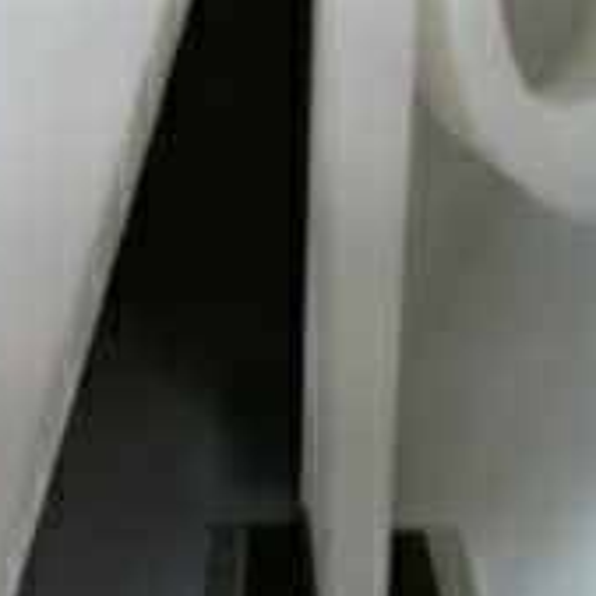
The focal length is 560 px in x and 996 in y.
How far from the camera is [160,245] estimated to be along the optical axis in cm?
8.8

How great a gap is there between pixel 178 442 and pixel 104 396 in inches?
0.50

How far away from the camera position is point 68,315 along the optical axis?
62 millimetres

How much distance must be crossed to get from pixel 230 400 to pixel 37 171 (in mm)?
42

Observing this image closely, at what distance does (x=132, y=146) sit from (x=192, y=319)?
33 millimetres

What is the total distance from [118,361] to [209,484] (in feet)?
0.06

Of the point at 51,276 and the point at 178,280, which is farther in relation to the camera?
the point at 178,280

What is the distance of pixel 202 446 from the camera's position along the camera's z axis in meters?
0.09

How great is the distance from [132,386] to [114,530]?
0.01 m

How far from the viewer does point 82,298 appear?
0.203 feet

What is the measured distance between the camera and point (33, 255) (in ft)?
0.20

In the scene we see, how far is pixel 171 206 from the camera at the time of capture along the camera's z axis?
87 mm

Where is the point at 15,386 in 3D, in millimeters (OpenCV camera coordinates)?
(-31, 5, 62)

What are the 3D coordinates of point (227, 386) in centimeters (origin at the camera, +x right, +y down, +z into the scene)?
(-1.2, 0.8, 9.3)

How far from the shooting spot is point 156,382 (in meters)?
0.09

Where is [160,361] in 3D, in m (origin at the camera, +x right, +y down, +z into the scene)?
(-0.023, 0.006, 0.091)

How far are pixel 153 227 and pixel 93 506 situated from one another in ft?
0.09

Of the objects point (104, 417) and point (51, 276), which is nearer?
point (51, 276)

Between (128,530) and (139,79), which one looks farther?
(128,530)

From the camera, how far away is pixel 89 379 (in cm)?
9.1

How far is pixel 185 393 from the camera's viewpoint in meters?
0.09
